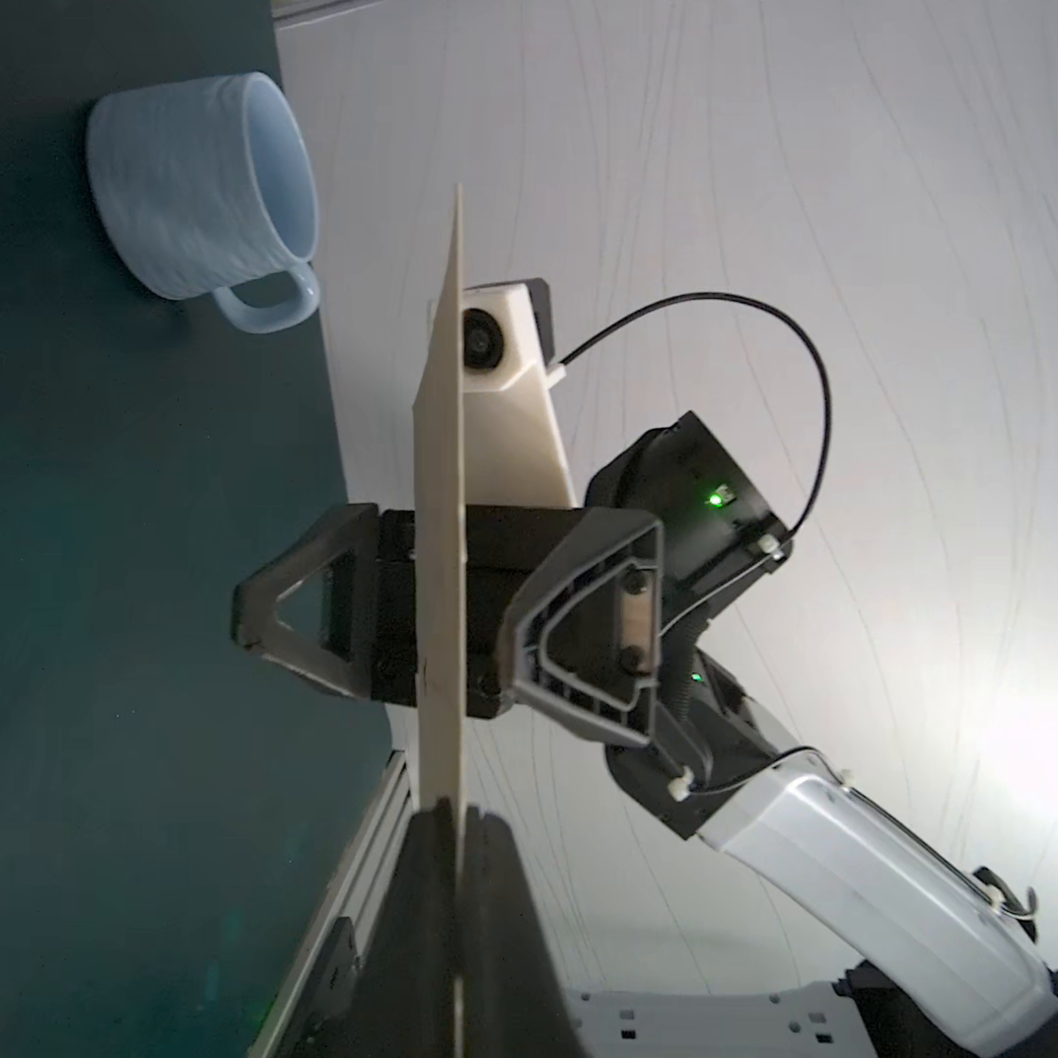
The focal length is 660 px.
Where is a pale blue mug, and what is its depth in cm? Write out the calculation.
Location: (202, 193)
Opposite edges: (187, 81), (221, 311)
Apparent span = √((221 − 187)² + (311 − 81)²) = 232 px
Real span ≈ 12.0 cm
Depth = focal length × real span / apparent span = 660 × 12.0 / 232 = 34.1 cm
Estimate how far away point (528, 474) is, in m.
0.231
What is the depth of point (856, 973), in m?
0.401
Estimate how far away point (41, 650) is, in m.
0.266
